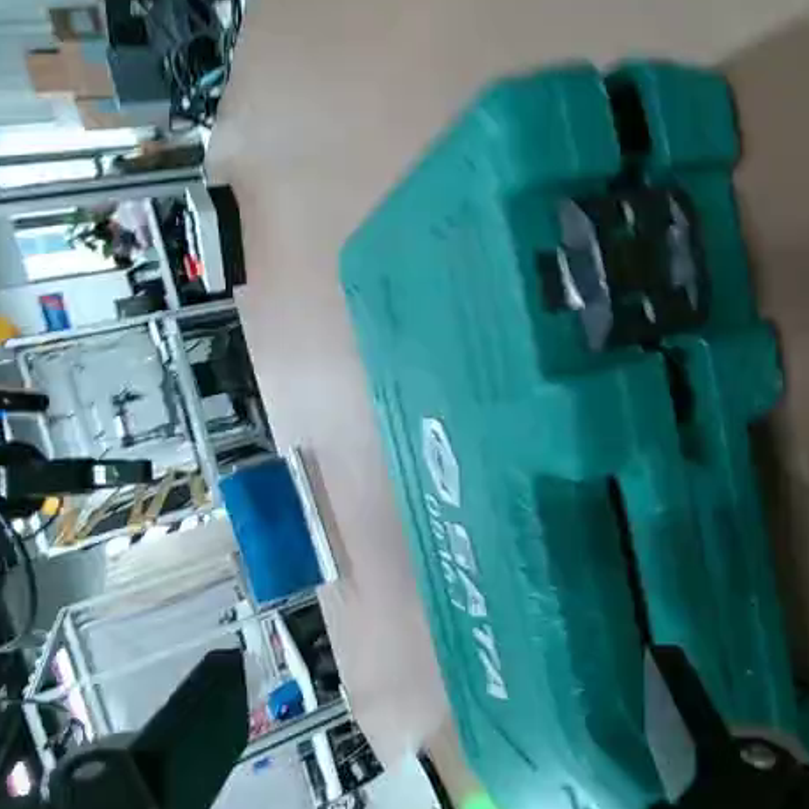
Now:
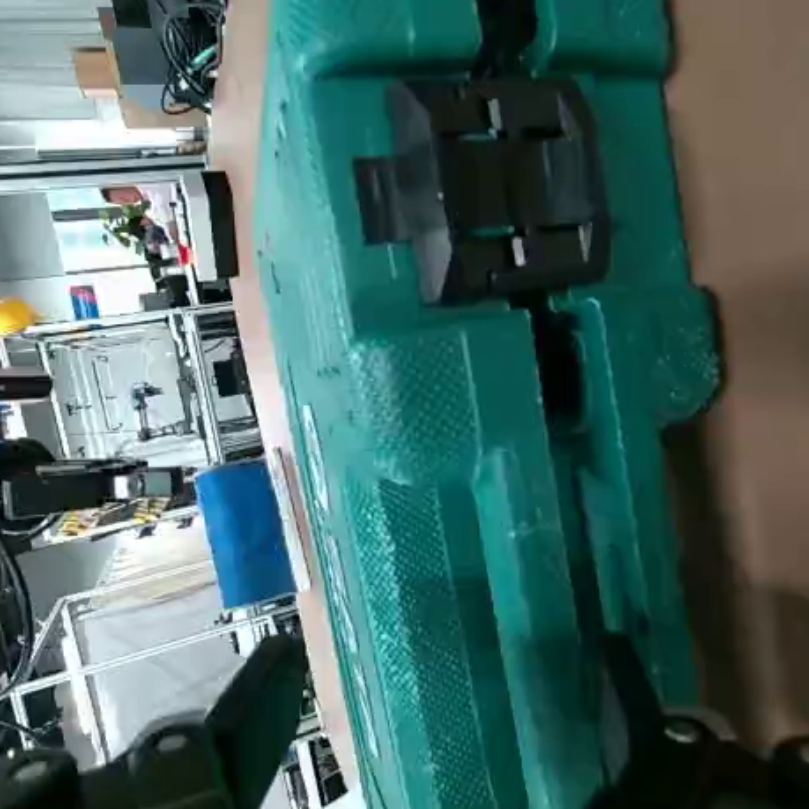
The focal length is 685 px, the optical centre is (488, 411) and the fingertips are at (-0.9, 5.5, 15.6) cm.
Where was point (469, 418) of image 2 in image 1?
[627, 432]
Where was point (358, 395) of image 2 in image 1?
[545, 419]
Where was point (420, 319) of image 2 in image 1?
[586, 363]
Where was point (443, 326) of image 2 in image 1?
[605, 368]
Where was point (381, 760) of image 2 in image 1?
[513, 699]
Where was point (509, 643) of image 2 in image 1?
[655, 591]
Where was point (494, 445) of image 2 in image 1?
[644, 449]
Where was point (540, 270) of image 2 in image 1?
[664, 322]
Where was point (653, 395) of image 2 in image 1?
[740, 403]
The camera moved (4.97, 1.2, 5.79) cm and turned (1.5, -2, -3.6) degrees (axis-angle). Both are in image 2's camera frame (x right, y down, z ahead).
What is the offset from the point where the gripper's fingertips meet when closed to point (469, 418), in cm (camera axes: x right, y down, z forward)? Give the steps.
Same point in image 1: (627, 432)
Lens distortion: small
With the camera's turn undone = (627, 432) rotated by (-1.5, 2, 3.6) degrees = (650, 460)
Parallax in x = 650 − 469 = 181 px
Pixels from centre = 650 − 488 = 162 px
Depth = (focal length × move right − pixels from centre × move ahead) ÷ parallax = (685 × 4.97 − 162 × 5.79) ÷ 181 = (3404.45 − 937.98) ÷ 181 = 2466.47 ÷ 181 = 13.6 cm
Right of the camera = (x − centre x) × depth ÷ focal length = (469 − 488) × 13.6 ÷ 685 = -0.4 cm
Down from the camera = (y − centre y) × depth ÷ focal length = (418 − 411) × 13.6 ÷ 685 = 0.1 cm
From the fingertips = (right, down, depth) − fingertips = (-0.4, 0.1, 13.6) − (-0.9, 5.5, 15.6) = (0.5, -5.4, -2.0) cm
Is that point where the fingertips would close? no
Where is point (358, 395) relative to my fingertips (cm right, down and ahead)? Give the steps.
Same point in image 1: (545, 419)
Lens distortion: small
With the camera's turn undone = (545, 419) rotated by (-1.5, 2, 3.6) degrees = (568, 441)
Parallax in x = 568 − 358 = 210 px
Pixels from centre = 568 − 488 = 80 px
Depth = (focal length × move right − pixels from centre × move ahead) ÷ parallax = (685 × 4.97 − 80 × 5.79) ÷ 210 = (3404.45 − 463.2) ÷ 210 = 2941.25 ÷ 210 = 14.0 cm
Right of the camera = (x − centre x) × depth ÷ focal length = (358 − 488) × 14.0 ÷ 685 = -2.7 cm
Down from the camera = (y − centre y) × depth ÷ focal length = (395 − 411) × 14.0 ÷ 685 = -0.3 cm
From the fingertips = (right, down, depth) − fingertips = (-2.7, -0.3, 14.0) − (-0.9, 5.5, 15.6) = (-1.8, -5.8, -1.6) cm
Is that point where the fingertips would close? no
